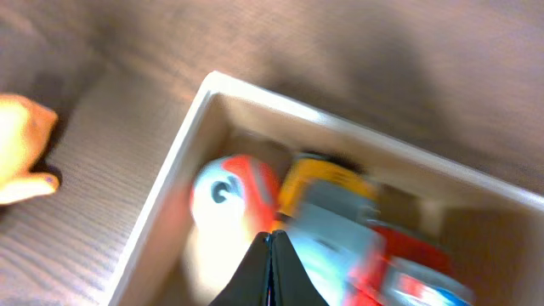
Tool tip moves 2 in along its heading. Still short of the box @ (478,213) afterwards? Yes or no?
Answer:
yes
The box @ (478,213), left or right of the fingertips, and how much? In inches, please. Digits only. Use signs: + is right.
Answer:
5.5
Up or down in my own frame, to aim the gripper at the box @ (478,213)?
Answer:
down
